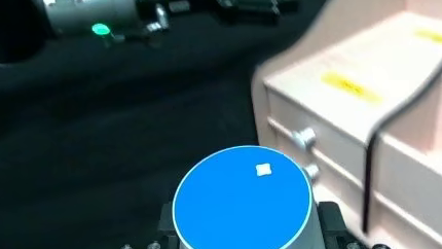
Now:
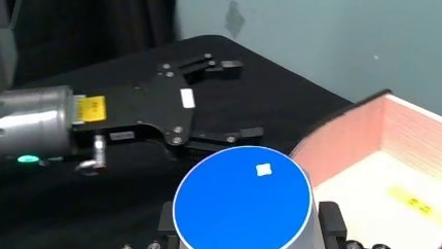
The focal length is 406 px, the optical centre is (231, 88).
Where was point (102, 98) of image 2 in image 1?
out of view
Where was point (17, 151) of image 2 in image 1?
[94, 19]
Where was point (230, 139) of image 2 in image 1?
[274, 1]
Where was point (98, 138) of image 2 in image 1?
[159, 6]
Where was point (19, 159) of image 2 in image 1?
[93, 30]
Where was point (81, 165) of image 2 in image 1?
[148, 28]
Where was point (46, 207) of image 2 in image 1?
[107, 99]
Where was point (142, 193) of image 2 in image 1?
[190, 83]
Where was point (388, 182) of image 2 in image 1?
[414, 29]
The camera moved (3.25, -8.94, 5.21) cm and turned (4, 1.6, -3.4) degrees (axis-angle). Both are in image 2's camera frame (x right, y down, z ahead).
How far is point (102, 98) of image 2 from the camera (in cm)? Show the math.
Match in image 1: out of view, so can't triangulate
Depth by eye ~ 33.0 cm
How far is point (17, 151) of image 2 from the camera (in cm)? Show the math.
Match in image 1: (94, 19)
Lens distortion: small
Without the rotation = (94, 19) rotated by (-4, -1.6, 3.4) degrees = (86, 39)
Parallax in y = 39 - 151 = -112 px
Pixels from centre = 39 - 88 = -49 px
Depth = (focal length * move down - pixels from centre * move ahead) / parallax = (406 * (-8.94) - (-49) * 5.21) / (-112) = (-3629.64 - (-255.29)) / (-112) = -3374.35 / (-112) = 30.1 cm
